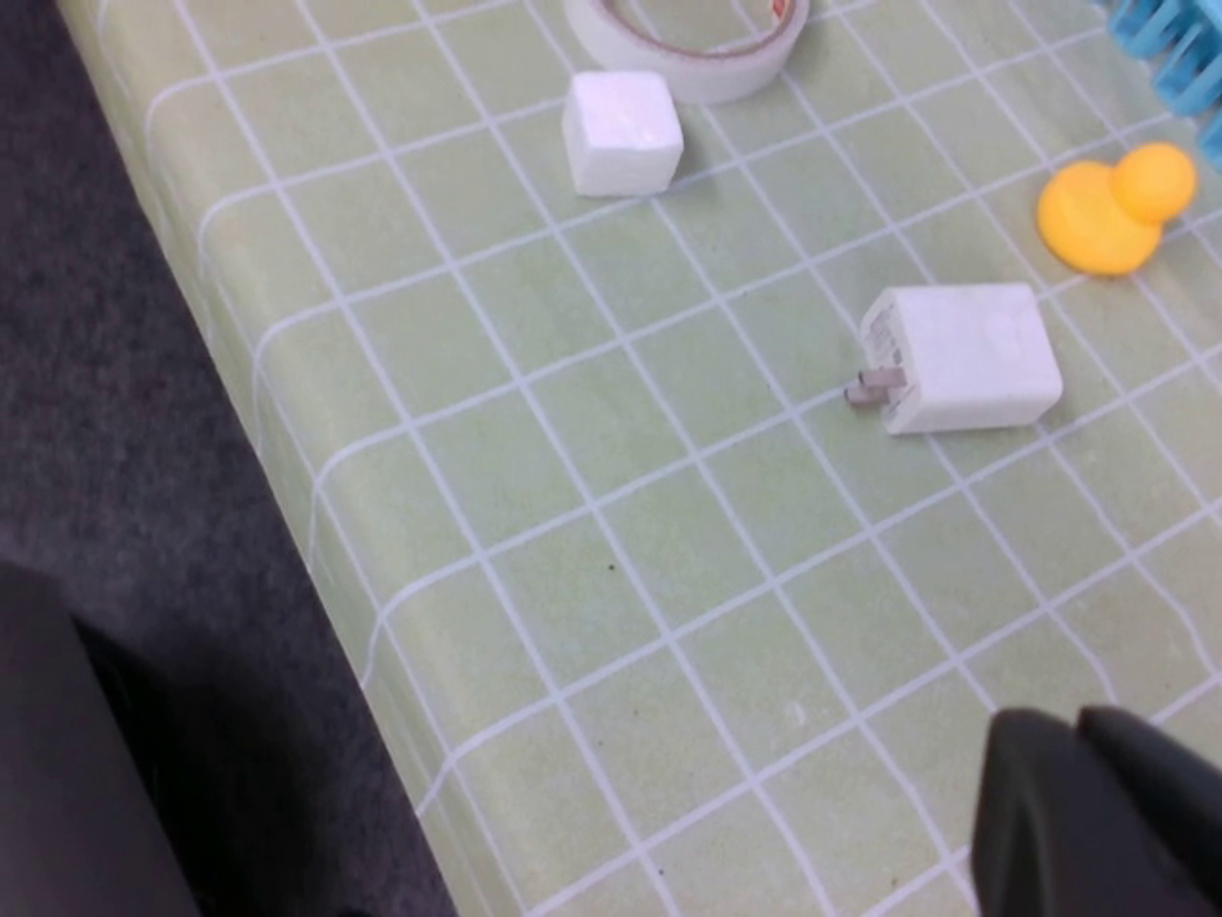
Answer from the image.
Q: What gripper opening do I need for the white cube at (621, 123) (m)?
A: 0.039 m.
Q: From the tape roll at (707, 77), how far is the white cube at (621, 123) (m)?
A: 0.055 m.
